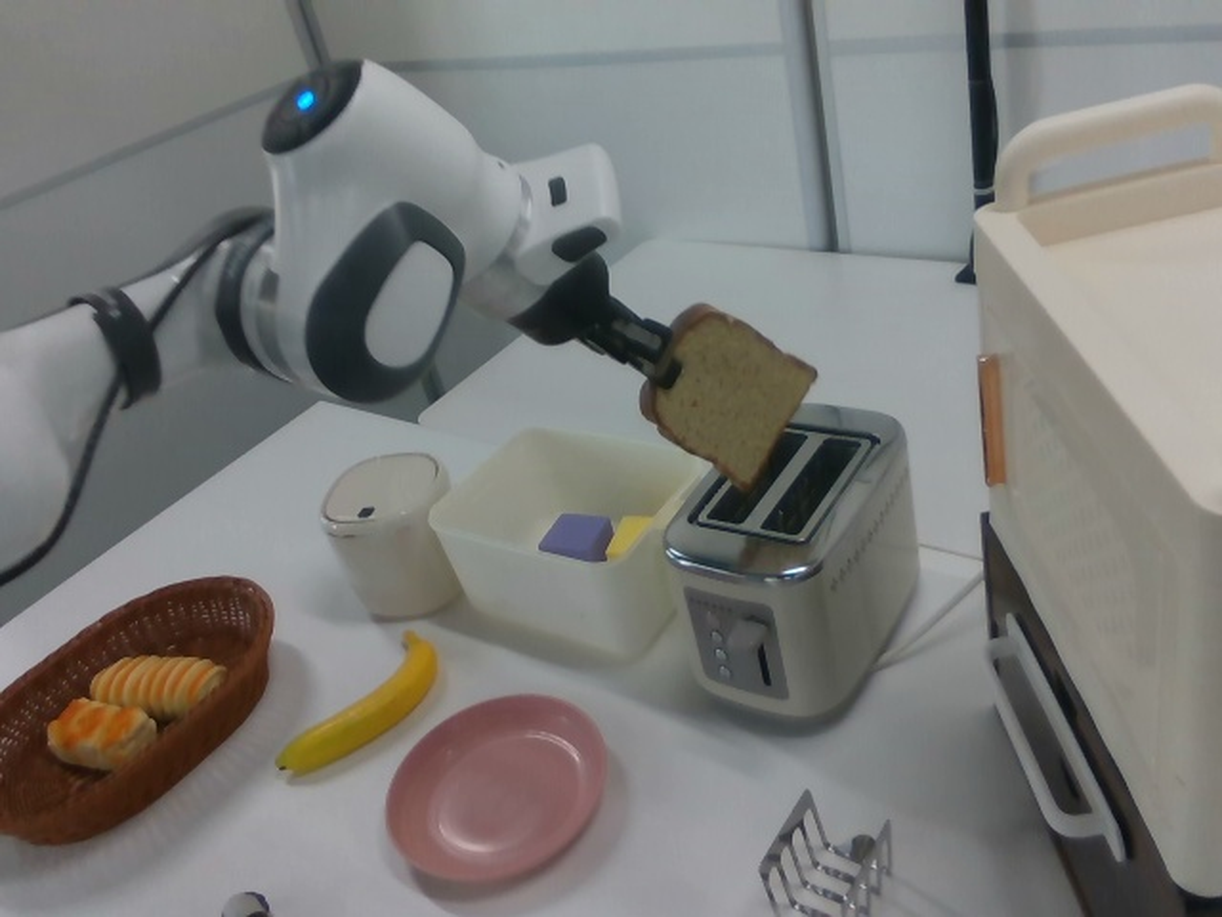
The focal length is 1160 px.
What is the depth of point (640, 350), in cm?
78.8
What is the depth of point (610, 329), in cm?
78.1
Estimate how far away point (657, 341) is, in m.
0.783
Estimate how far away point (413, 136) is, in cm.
62.7
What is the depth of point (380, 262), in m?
0.620
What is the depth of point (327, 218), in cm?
61.5
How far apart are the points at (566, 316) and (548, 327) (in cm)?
1.5
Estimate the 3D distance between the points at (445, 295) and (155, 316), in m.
0.168
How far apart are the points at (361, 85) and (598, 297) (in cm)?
21.8
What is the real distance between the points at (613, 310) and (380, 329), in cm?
20.1
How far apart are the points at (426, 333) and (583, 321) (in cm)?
14.8
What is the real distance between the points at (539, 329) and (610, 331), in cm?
5.0
